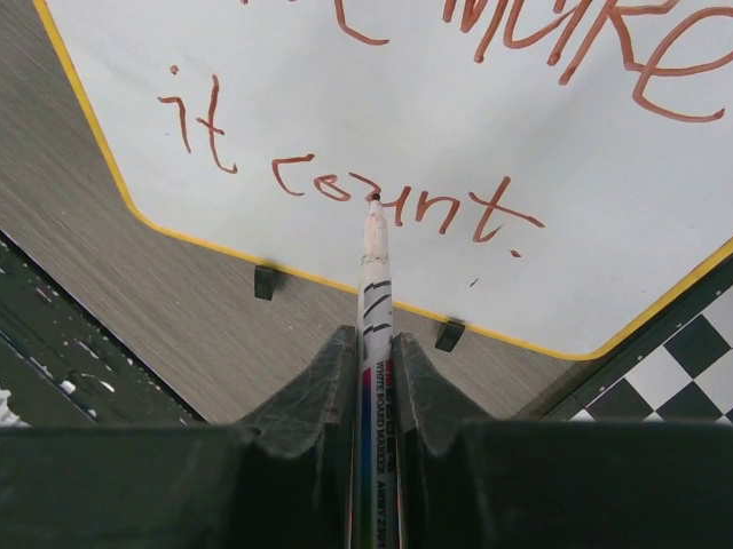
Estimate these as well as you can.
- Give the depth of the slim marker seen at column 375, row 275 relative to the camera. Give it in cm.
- Around 14.8 cm.
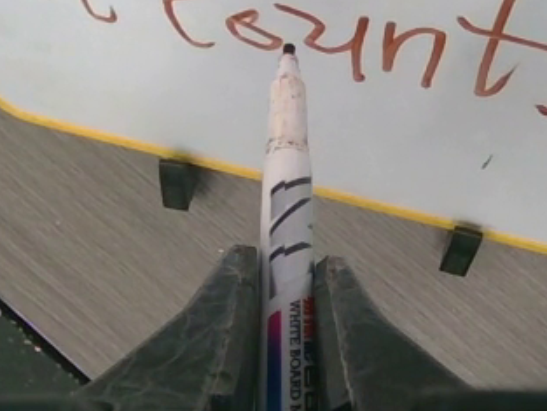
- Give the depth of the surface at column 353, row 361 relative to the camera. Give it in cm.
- Around 9.0 cm.
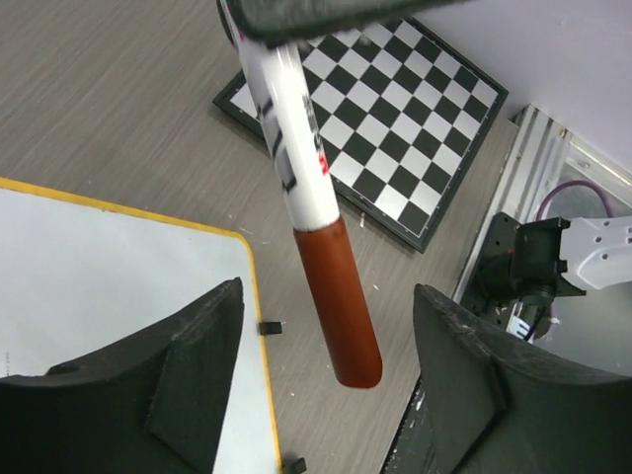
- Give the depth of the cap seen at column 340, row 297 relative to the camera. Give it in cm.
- Around 9.0 cm.
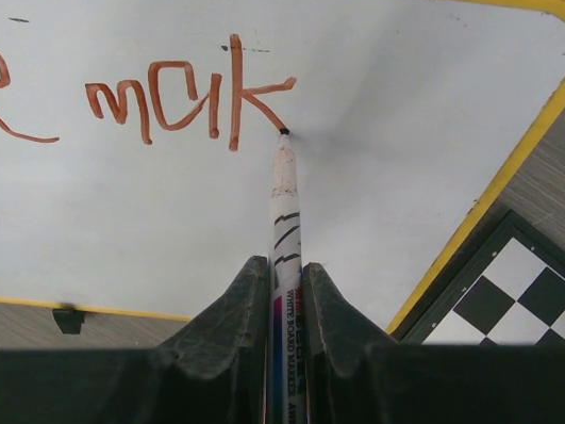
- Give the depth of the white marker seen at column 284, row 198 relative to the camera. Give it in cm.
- Around 14.9 cm.
